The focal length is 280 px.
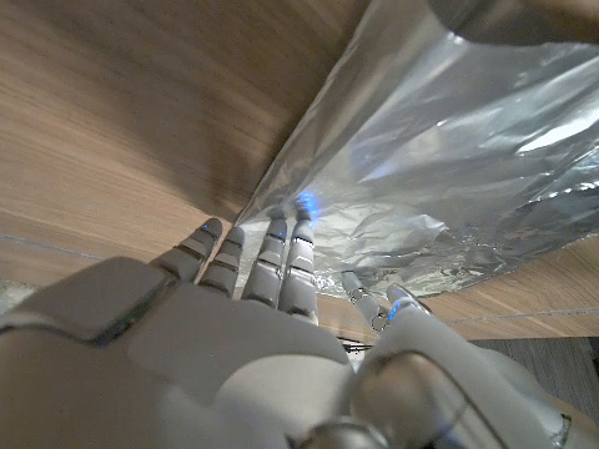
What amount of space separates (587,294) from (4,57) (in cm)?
50.4

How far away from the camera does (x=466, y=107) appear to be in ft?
0.393

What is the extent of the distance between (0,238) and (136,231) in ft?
0.564

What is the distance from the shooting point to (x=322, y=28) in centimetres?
9.6

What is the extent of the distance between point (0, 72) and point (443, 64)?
0.576 feet

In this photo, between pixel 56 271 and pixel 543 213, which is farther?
pixel 56 271

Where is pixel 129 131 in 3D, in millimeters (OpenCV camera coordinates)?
(-87, -44, 136)

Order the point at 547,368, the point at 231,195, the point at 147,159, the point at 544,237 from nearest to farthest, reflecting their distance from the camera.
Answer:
the point at 147,159 → the point at 231,195 → the point at 544,237 → the point at 547,368

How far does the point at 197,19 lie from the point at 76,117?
0.084 metres

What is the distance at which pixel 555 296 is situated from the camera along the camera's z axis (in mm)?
338

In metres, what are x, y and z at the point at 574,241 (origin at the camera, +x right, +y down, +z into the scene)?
(0.191, 0.011, 0.210)

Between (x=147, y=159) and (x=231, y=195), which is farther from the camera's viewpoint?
(x=231, y=195)

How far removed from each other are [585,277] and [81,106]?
41.4 cm

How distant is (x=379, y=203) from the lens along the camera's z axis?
0.581 feet

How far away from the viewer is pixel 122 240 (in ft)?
0.837

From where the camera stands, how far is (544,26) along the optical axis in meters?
0.094

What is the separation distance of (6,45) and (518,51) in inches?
7.25

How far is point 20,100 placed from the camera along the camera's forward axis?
0.121 meters

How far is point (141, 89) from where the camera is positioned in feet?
0.379

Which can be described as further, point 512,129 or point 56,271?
point 56,271

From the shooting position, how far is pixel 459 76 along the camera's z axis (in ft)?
0.350

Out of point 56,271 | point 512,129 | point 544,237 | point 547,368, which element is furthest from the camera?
point 547,368

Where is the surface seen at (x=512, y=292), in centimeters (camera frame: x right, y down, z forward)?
(24.0, 7.2, 33.4)
